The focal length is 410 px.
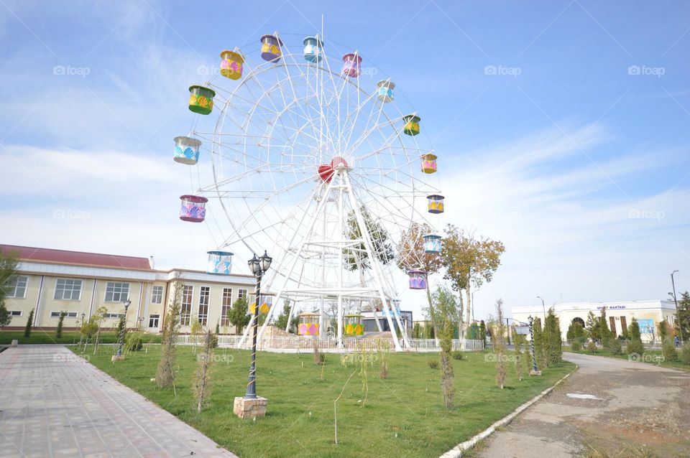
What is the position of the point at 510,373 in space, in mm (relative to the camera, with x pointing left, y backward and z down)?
(-7601, -18875, 6645)

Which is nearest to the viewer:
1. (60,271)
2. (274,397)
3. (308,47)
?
(274,397)

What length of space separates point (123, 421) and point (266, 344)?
19.0 metres

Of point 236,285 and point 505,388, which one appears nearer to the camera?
point 505,388

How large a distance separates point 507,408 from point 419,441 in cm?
446

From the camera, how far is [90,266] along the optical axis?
47.5 metres

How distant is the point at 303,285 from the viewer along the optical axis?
94.2 ft

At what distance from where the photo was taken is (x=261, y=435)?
7312mm

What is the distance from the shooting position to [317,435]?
733 centimetres

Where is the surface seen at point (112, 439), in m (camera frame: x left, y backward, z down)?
(3.88, -6.87, 3.52)

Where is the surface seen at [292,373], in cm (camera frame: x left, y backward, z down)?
(200, -1580, 556)

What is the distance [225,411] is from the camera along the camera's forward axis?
8.95m

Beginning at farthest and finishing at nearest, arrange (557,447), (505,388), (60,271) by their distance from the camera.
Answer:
(60,271), (505,388), (557,447)

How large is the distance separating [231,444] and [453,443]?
12.4ft

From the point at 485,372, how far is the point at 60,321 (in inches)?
1466

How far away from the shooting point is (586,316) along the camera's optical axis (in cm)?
7006

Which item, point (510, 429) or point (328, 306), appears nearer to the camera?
point (510, 429)

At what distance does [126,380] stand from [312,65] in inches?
773

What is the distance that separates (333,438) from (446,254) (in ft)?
110

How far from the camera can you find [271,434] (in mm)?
7359

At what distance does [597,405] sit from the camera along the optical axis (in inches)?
460

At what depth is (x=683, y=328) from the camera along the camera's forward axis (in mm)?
41312
